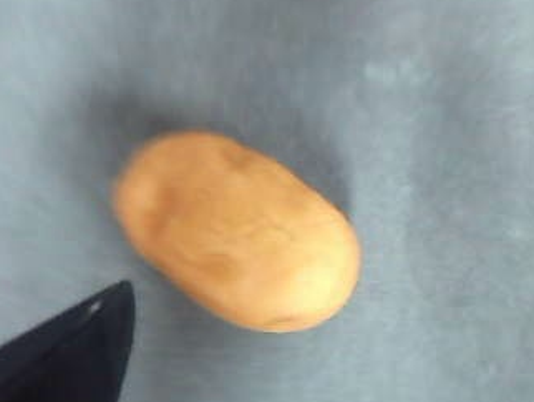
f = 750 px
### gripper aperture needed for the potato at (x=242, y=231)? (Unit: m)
0.058

